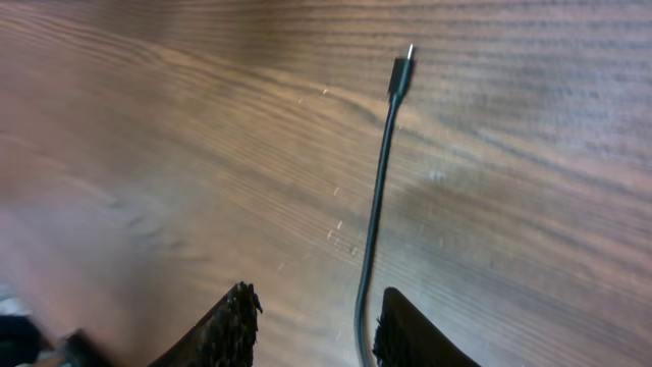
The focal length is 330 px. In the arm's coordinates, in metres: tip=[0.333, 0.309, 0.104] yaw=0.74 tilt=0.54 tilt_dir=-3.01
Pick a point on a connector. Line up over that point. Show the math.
Connector: pixel (403, 62)
Where the gripper would land: (409, 218)
Error right in the picture ~ -0.005 m
Error up in the picture ~ 0.090 m
Picture right, in the arm's axes = (cos(yaw), sin(yaw)) = (cos(0.74), sin(0.74)) = (0.738, 0.674)
Picture up, in the arm's axes = (-sin(yaw), cos(yaw)) = (-0.674, 0.738)
Move = error right * picture right + error up * picture up = -0.005 * (0.738, 0.674) + 0.090 * (-0.674, 0.738) = (-0.064, 0.063) m
New position = tip + move = (0.333, 0.309) + (-0.064, 0.063) = (0.269, 0.372) m
Length of the move = sqrt((-0.064)**2 + 0.063**2) = 0.090 m
Lined up before the move (within 0.02 m)? 0.090 >= 0.02, so no
